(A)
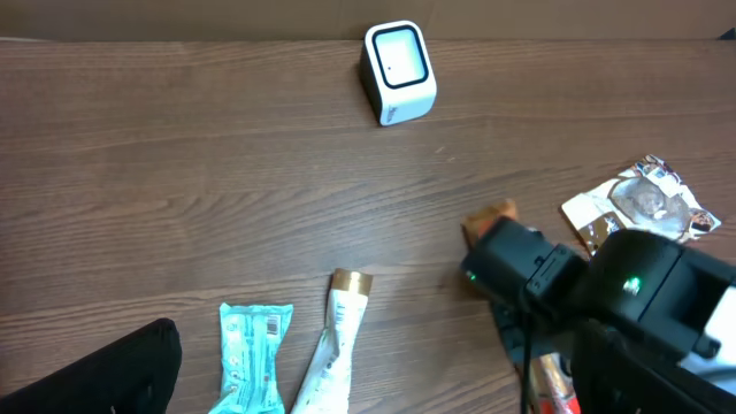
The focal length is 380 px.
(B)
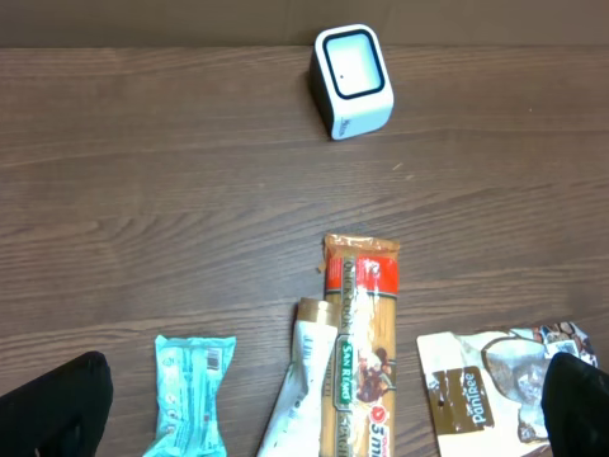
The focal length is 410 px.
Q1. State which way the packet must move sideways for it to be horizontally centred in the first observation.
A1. left

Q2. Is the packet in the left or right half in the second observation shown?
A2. left

